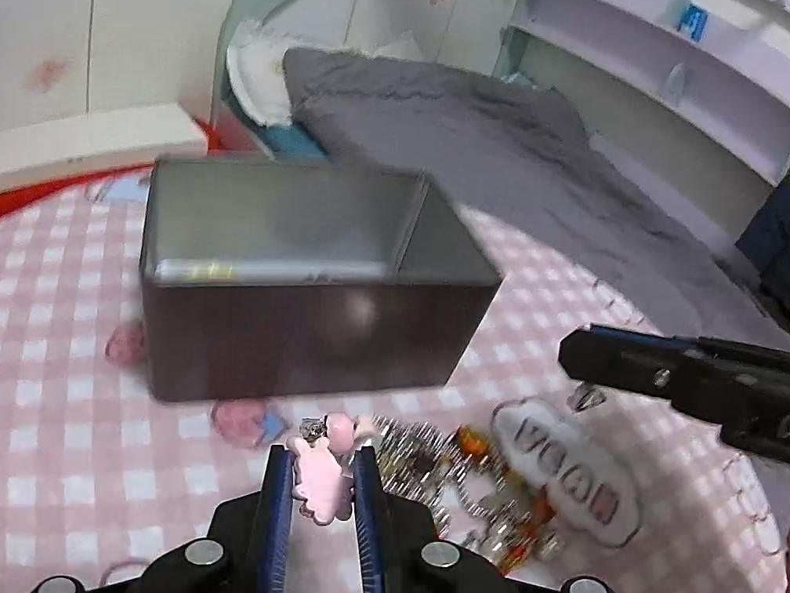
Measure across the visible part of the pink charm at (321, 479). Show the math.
True size ~ 2.3 cm
Edges: (317, 439), (326, 525)
Size in pixels = sqrt((326 - 317)**2 + (525 - 439)**2) = 86 px
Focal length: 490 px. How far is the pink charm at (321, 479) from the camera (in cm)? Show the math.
Depth = focal length * true size / size in pixels = 490 * 2.3 / 86 = 13.1 cm
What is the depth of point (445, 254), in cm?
23.3
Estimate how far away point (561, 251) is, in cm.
80.0
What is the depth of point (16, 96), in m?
0.978
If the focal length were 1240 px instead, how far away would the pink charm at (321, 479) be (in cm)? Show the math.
Depth = focal length * true size / size in pixels = 1240 * 2.3 / 86 = 33.2 cm
